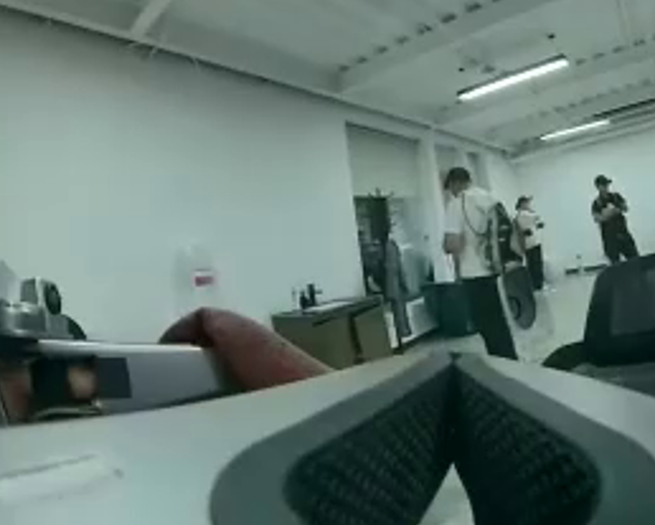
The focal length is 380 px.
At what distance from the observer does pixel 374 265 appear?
4321 millimetres

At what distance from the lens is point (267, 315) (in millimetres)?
3362

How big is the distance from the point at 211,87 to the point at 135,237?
135.6cm

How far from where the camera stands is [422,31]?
2.892m

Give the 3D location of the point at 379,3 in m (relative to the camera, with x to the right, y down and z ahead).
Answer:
(0.286, -1.947, 2.510)

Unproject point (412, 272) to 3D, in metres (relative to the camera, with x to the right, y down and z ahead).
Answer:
(1.011, 0.143, 4.695)

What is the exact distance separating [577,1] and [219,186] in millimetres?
3427

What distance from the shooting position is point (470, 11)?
2519 mm

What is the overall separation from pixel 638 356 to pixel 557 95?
4696 mm

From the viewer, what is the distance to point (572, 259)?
484.4 centimetres

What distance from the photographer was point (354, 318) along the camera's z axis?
3316 millimetres

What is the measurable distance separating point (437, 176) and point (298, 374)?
16.467 feet

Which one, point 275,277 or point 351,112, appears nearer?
point 275,277

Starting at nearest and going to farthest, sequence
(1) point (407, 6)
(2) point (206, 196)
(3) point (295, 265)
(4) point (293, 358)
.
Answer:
1. (4) point (293, 358)
2. (1) point (407, 6)
3. (2) point (206, 196)
4. (3) point (295, 265)

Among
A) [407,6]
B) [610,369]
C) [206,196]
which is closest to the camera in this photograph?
[610,369]

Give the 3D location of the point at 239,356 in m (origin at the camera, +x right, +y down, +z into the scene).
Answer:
(-0.047, 0.050, 0.218)

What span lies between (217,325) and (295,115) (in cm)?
375.5

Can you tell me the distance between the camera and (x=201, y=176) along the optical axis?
3071mm

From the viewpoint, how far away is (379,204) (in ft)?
14.686

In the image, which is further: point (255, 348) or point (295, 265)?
point (295, 265)

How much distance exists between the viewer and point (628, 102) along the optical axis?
3.661 metres

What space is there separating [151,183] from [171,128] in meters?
0.459

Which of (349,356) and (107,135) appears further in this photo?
(349,356)
